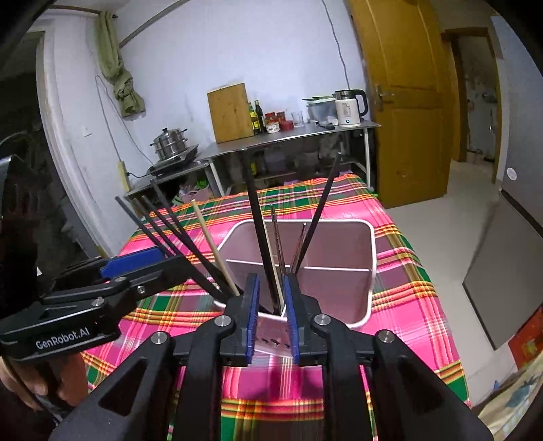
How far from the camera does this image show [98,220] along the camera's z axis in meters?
1.054

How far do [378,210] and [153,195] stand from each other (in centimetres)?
154.7

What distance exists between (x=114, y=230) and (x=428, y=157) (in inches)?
96.55

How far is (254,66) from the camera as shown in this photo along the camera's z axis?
4.044ft

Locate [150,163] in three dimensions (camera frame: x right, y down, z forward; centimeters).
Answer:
(-107.0, -57.8, 160.6)

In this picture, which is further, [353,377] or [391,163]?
[391,163]

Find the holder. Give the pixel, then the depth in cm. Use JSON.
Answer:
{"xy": [370, 271], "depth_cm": 15.5}

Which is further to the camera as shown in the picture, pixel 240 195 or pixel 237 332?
pixel 240 195

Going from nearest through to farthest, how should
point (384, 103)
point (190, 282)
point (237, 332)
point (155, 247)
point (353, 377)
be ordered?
1. point (353, 377)
2. point (237, 332)
3. point (155, 247)
4. point (190, 282)
5. point (384, 103)

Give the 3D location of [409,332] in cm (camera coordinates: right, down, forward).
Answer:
(17.4, 12.9, 19.2)

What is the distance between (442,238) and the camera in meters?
1.107

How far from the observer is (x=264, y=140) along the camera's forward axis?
120.7 centimetres

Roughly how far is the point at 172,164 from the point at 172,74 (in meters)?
0.832

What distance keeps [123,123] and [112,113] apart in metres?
0.150

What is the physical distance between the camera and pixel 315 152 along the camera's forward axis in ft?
4.925

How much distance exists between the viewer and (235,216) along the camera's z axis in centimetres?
53.3

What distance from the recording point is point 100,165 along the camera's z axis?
3.382 ft

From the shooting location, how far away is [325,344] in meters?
0.066

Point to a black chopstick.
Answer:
(260, 236)
